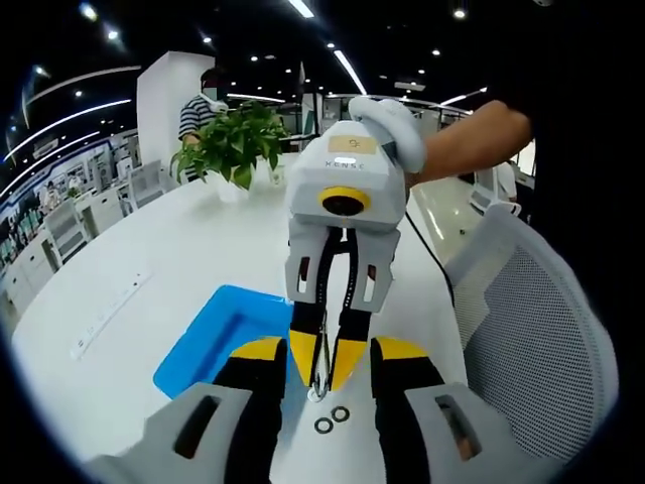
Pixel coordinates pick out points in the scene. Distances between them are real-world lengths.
The distance from point (146, 213) to point (452, 146) is 101.5 centimeters.
As far as I can tell, point (146, 213) is 65.4 centimeters from the camera.
Along the camera's viewing axis, point (305, 306) is 14.8 centimeters out.
Along the camera's viewing axis, point (468, 134) is 19.2 centimeters out.
When point (325, 117) and point (452, 146) are compared by distance to the camera, the closer is point (452, 146).
Taking depth into account, point (325, 117) and point (189, 269) are 645.7 centimeters apart.
